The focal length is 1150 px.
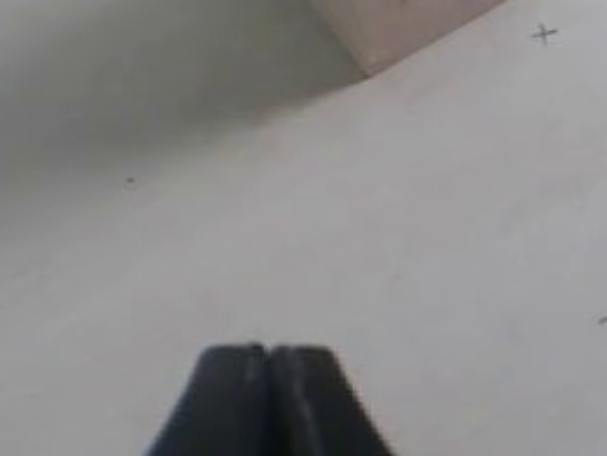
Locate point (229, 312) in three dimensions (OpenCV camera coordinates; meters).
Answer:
(-0.024, 0.027, 0.375)

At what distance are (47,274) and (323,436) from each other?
295 mm

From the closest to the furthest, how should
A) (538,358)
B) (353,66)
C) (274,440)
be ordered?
(274,440)
(538,358)
(353,66)

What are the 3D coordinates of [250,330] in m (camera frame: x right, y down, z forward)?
(-0.017, 0.033, 0.372)

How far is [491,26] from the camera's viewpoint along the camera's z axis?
41.5 cm

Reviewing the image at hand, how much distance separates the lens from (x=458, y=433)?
36.0 cm

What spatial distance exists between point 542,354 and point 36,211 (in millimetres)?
173

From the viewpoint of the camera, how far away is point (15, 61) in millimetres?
411

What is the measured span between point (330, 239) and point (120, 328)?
0.245ft

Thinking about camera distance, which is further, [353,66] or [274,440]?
[353,66]

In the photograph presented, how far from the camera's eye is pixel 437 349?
370 mm

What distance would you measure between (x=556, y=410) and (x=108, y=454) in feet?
0.452

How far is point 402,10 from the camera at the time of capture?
1.233ft

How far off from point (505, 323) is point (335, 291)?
55 millimetres

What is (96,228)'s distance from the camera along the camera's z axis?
38.6 centimetres

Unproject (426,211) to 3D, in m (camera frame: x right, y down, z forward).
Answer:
(0.041, -0.006, 0.387)

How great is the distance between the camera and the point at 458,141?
1.304 ft

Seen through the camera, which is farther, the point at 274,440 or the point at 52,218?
the point at 52,218

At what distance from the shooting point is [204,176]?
39.3cm

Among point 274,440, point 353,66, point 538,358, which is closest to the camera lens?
point 274,440

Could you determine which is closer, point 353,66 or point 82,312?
point 82,312

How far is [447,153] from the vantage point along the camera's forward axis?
0.396 metres

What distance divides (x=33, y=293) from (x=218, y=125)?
85 mm
